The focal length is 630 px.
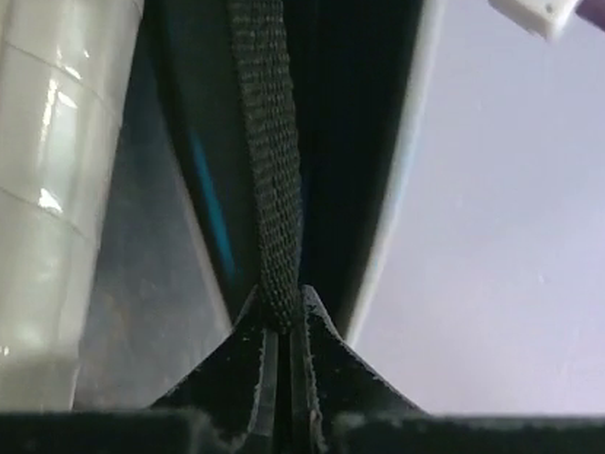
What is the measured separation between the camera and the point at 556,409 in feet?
1.807

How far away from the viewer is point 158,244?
32.4 cm

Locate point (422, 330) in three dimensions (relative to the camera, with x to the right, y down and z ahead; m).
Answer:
(0.111, 0.096, 0.589)

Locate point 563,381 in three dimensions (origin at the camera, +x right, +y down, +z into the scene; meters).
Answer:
(0.227, 0.135, 0.550)

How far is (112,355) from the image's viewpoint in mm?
312

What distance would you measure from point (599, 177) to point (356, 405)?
1.764 ft

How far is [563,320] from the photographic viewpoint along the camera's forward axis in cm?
55.3

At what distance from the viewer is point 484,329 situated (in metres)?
0.572

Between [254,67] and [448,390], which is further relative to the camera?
[448,390]

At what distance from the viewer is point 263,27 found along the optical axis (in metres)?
0.119

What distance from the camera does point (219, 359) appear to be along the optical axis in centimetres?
9.6

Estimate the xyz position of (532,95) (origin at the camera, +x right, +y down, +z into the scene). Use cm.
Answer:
(20.9, -11.9, 57.3)

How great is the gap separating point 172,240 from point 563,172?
0.379 m

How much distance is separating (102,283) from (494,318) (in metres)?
0.391

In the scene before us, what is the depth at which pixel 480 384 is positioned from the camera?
570 millimetres

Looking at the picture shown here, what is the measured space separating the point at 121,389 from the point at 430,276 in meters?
0.341

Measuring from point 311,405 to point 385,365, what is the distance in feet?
1.754

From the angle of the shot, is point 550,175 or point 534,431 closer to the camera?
point 534,431

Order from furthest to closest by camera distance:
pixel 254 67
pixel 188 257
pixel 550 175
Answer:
pixel 550 175, pixel 188 257, pixel 254 67

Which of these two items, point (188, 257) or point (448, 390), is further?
point (448, 390)

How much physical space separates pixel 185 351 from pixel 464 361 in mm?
294

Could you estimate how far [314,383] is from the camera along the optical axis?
3.45 inches

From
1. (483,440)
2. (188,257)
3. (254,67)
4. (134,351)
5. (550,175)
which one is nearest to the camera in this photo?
(483,440)
